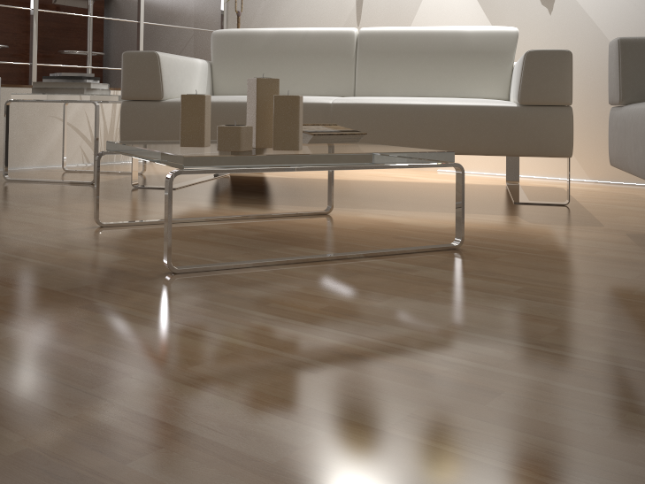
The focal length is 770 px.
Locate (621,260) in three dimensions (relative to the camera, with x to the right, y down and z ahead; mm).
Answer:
(717, 38, 1944)

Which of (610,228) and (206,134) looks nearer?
(206,134)

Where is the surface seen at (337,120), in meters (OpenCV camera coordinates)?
(0.06, -0.46, 2.95)

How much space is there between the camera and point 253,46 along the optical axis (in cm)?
362

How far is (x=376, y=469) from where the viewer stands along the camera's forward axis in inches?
33.0

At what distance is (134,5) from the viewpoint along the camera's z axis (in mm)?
5757

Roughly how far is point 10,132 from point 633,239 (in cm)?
311

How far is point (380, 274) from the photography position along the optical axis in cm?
172

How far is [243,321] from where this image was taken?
134 centimetres

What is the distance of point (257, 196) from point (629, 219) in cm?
134

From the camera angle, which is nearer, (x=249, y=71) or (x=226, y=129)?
(x=226, y=129)

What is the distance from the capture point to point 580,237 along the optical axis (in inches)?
89.2

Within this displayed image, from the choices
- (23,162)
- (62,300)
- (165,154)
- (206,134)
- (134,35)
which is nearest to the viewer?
(62,300)

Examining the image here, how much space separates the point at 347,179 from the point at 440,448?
119 inches

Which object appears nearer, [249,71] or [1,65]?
[249,71]

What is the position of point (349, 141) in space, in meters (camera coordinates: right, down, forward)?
(0.08, -0.29, 2.28)

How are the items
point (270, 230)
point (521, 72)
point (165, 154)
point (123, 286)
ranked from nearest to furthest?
point (123, 286)
point (165, 154)
point (270, 230)
point (521, 72)

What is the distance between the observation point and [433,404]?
1009 millimetres

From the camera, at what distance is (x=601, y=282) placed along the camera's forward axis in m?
1.70

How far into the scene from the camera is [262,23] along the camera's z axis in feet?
16.5

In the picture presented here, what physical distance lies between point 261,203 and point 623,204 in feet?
4.53

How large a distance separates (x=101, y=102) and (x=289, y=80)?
1044 millimetres

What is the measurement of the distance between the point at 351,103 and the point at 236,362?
1945 millimetres
